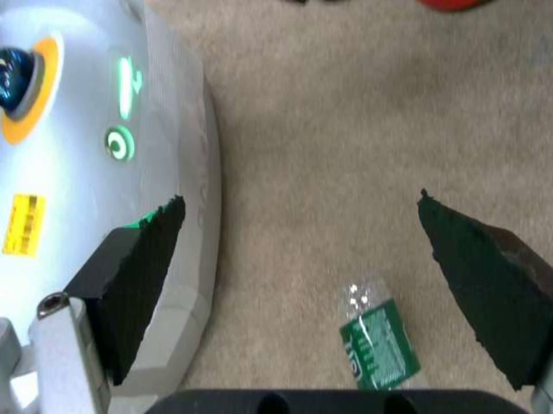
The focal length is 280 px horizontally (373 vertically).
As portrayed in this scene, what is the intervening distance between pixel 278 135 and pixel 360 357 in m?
0.26

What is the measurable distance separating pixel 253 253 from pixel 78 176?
22.5 cm

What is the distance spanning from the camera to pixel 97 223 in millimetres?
256

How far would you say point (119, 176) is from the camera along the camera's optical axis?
0.893ft

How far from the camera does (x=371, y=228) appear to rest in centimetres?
34.2

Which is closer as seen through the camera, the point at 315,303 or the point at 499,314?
the point at 499,314

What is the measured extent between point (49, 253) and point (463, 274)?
289 mm

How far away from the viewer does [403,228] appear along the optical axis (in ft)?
1.07

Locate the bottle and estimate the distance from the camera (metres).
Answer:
(378,340), 0.264 metres

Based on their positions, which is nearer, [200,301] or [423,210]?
[423,210]

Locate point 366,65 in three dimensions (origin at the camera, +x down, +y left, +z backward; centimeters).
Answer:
(-14.8, -12.2, -38.6)

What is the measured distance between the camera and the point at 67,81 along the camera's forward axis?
254 millimetres

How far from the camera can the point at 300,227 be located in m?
0.39

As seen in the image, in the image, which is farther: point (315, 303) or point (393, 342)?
point (315, 303)

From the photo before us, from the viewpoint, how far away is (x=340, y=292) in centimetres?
34.4

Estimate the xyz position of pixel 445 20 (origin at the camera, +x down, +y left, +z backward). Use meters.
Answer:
(-0.177, -0.210, -0.350)

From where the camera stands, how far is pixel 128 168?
280 mm

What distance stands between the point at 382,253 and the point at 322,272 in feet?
0.24
